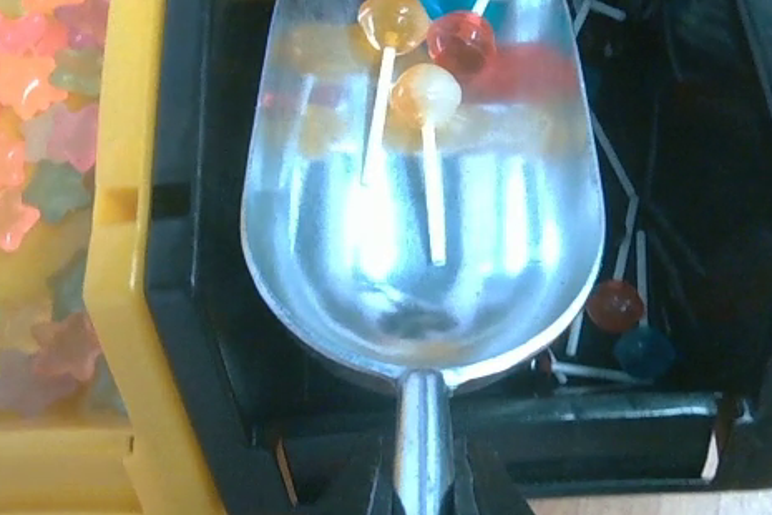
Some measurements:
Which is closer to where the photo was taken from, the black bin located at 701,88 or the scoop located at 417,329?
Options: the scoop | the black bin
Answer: the scoop
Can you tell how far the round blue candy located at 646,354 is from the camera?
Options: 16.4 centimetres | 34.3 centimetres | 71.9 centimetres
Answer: 16.4 centimetres
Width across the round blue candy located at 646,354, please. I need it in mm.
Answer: 14 millimetres
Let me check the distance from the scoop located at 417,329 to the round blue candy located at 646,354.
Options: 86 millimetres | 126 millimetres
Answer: 86 millimetres
